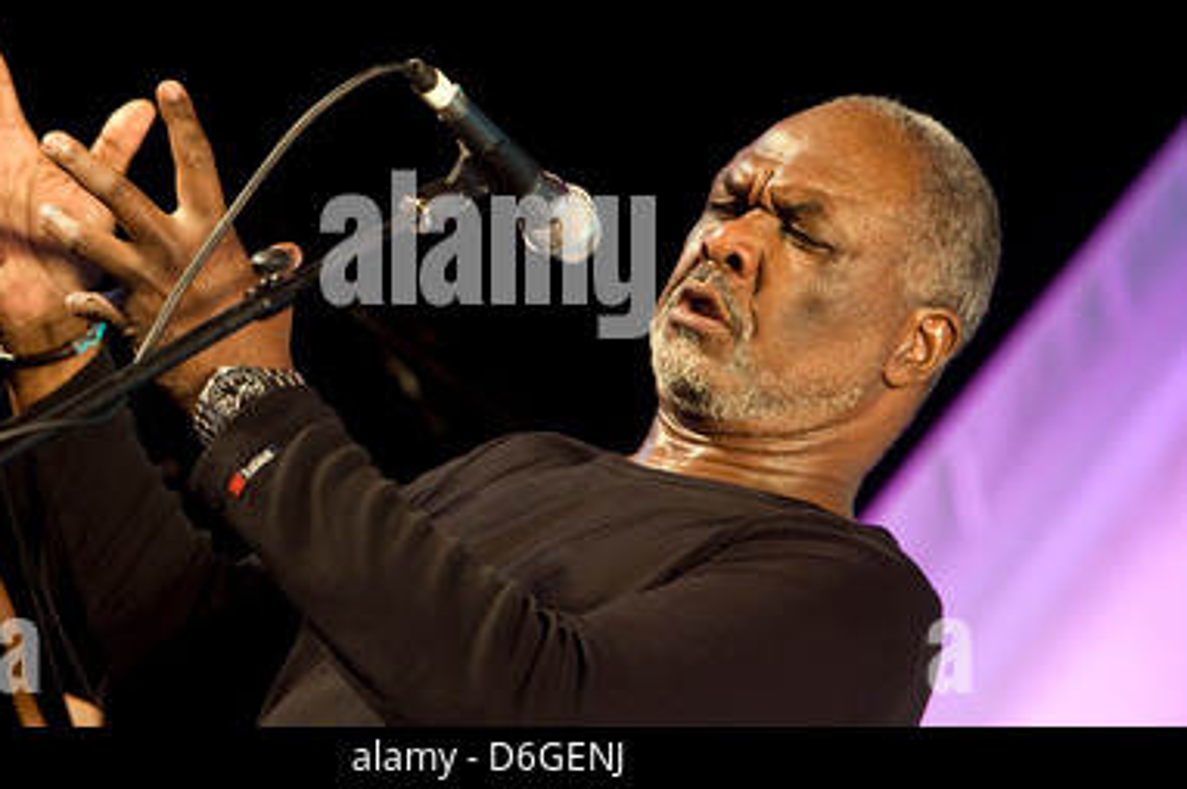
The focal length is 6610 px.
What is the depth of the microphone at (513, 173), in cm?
443.5
